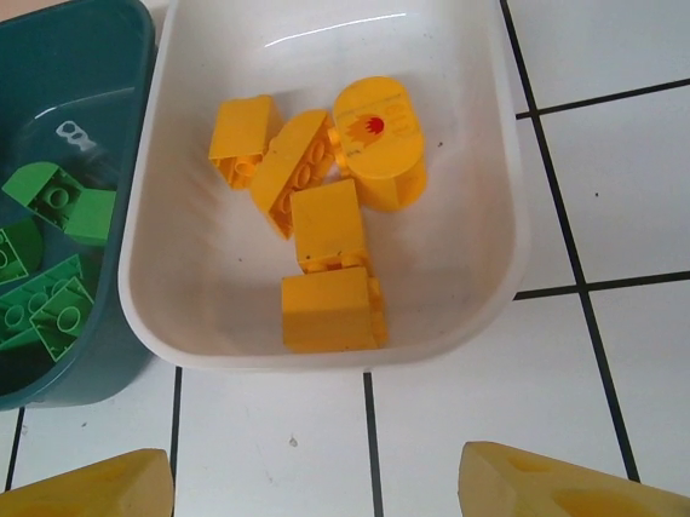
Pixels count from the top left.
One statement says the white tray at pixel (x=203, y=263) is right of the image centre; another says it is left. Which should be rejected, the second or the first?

the first

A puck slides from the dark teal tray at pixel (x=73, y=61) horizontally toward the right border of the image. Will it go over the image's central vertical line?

yes

